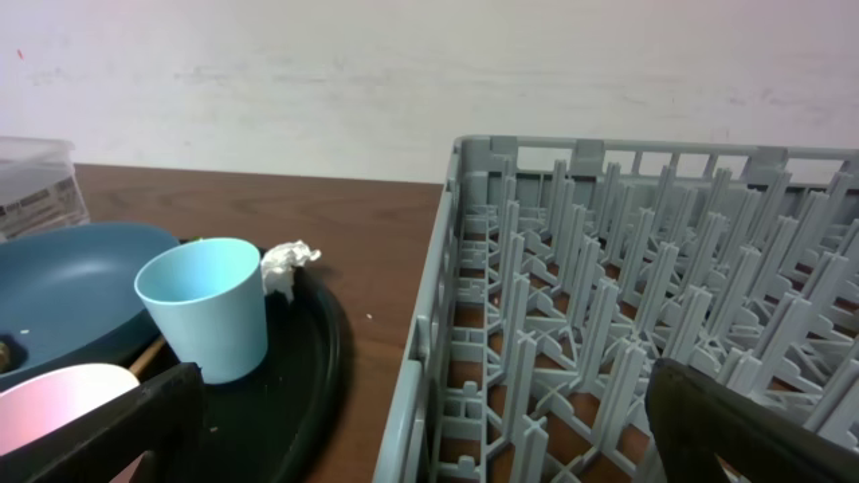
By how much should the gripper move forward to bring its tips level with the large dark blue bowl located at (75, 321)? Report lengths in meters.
Around 0.228m forward.
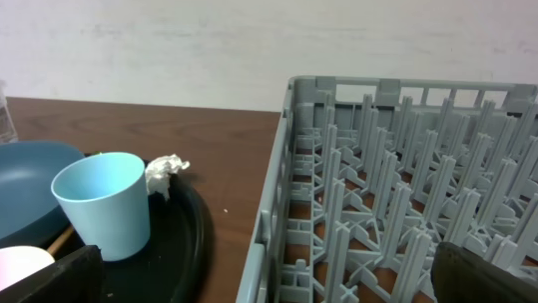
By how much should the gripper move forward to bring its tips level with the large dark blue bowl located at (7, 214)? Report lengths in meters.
Around 0.228m forward.
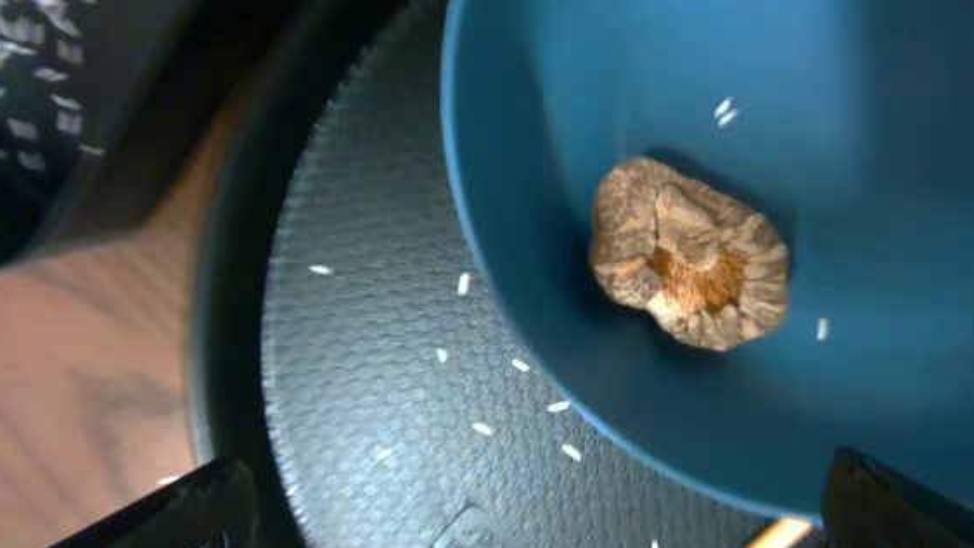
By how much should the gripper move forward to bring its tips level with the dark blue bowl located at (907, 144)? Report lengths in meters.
Around 0.098m forward.
